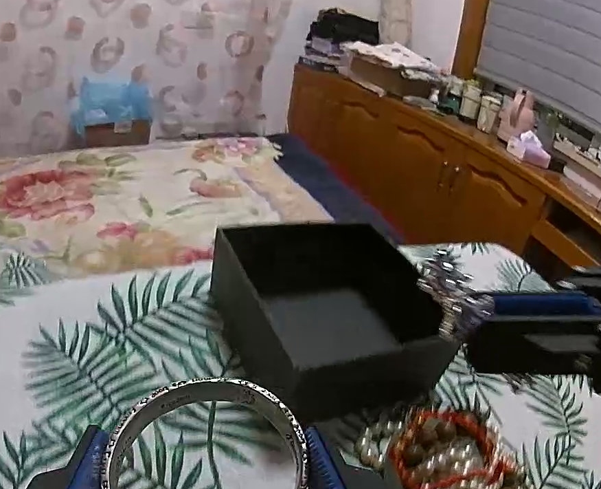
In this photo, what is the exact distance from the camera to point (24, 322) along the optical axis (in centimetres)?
23.7

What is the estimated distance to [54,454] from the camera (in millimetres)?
170

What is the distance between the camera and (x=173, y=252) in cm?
82.2

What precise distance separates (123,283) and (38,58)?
71.76 inches

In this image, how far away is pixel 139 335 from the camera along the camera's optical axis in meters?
0.26

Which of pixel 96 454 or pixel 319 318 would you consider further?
pixel 319 318

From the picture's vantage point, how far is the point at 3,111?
152.0 centimetres

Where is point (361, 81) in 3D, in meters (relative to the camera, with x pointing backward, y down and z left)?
(-1.889, -0.770, -0.313)

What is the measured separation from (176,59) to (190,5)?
0.964 feet

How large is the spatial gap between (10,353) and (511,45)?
2132 mm

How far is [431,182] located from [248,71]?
1.09m

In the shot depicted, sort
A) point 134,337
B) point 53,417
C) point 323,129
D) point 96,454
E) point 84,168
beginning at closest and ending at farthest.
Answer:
point 96,454 → point 53,417 → point 134,337 → point 84,168 → point 323,129

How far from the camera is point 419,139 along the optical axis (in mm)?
1648

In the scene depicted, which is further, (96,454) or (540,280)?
(540,280)

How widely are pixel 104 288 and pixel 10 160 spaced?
1130 mm

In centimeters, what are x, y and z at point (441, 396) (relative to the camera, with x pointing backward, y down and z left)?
(-27.4, 10.1, -10.3)

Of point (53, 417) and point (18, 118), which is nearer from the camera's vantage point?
point (53, 417)

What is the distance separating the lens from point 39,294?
26.2 centimetres

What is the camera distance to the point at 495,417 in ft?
0.88

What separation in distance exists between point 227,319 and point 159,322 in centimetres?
4.6

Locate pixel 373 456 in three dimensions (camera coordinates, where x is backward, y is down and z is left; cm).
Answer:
(-21.7, 11.6, -4.6)

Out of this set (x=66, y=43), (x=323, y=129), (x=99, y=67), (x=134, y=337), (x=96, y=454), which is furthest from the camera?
(x=323, y=129)

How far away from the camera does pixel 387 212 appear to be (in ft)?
6.01
